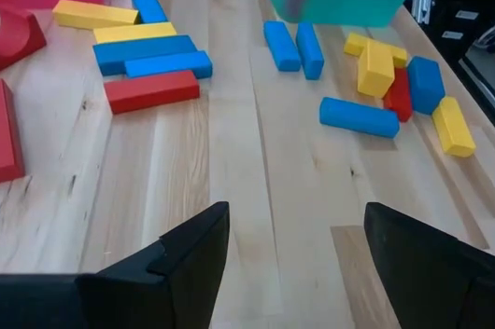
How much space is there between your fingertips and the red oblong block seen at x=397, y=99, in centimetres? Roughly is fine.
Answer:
25
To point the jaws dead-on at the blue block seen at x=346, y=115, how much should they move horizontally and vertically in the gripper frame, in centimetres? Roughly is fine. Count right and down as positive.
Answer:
+6, +0
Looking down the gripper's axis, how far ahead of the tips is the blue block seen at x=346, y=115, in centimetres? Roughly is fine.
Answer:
19
